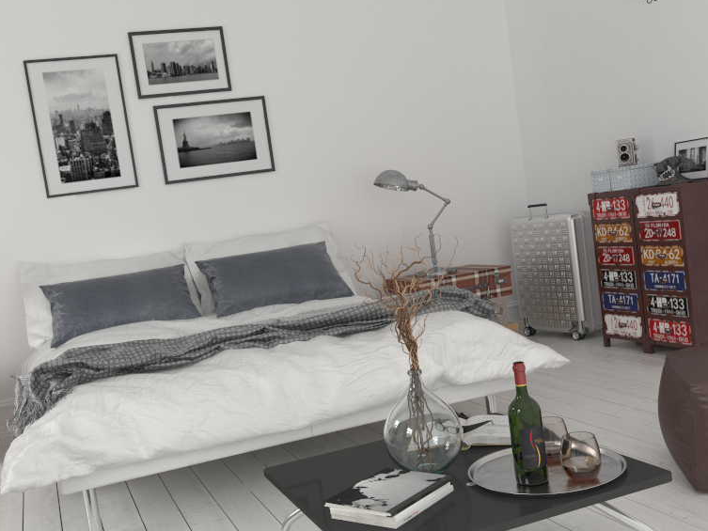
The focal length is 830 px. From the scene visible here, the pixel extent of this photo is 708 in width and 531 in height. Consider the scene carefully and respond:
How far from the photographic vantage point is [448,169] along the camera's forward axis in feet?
19.4

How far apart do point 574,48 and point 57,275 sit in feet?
11.5

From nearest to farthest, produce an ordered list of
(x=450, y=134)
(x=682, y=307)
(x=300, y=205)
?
(x=682, y=307) → (x=300, y=205) → (x=450, y=134)

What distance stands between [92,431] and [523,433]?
154cm

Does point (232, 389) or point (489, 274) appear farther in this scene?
point (489, 274)

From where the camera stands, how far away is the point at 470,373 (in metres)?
3.29

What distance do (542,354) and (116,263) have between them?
2639 mm

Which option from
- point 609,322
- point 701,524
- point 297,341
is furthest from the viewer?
point 609,322

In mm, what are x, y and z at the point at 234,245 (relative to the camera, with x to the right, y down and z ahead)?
(-730, -120, 5079)

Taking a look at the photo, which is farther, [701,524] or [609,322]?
[609,322]

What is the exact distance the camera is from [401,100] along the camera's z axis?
5.79 meters

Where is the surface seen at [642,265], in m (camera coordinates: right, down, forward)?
(1.61, 0.00, 4.71)

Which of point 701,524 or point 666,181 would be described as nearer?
point 701,524

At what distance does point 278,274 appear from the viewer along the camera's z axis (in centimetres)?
480

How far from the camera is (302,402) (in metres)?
3.08

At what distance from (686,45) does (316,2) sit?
2314mm

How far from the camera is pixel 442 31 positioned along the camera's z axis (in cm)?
589

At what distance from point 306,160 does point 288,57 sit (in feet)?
2.20

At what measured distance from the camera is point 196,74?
5255 mm

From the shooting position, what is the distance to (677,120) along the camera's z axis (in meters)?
4.71

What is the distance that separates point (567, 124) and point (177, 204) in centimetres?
261

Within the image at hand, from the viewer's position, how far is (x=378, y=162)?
573 cm

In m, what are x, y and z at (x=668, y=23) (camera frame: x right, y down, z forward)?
(1.71, -1.31, 4.67)
